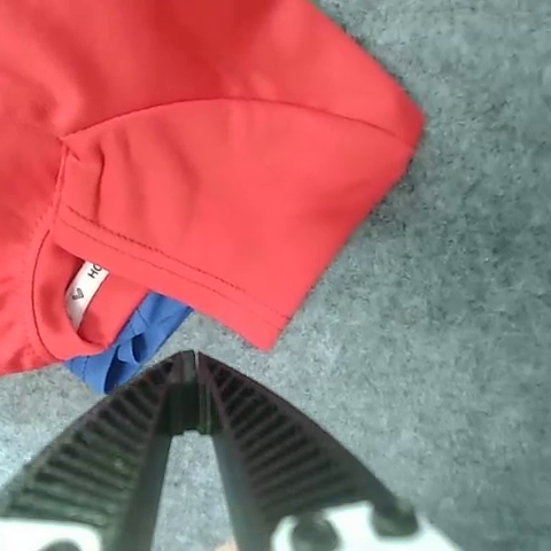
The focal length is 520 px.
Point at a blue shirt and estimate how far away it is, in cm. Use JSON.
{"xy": [131, 346], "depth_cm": 22.1}
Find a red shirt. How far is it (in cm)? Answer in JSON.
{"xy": [149, 172], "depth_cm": 18.0}
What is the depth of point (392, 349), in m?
0.218
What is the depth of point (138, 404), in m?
0.110
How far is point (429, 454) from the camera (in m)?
0.220
